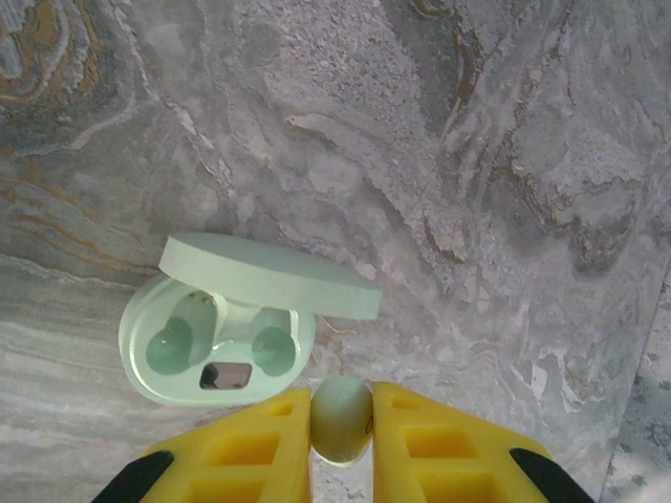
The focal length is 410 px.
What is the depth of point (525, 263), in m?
0.249
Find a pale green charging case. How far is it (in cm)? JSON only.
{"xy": [215, 351], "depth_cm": 11.7}
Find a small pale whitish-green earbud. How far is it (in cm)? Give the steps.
Location: (343, 418)
Endpoints: (341, 376), (341, 466)
Size in pixels = 466 - 376 = 90 px
Actual size ≈ 1.9 cm
Distance from the camera = focal length * actual size / size in pixels = 410 * 1.9 / 90 = 8.7 cm
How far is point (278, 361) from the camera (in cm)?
12.9
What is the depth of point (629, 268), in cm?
36.2
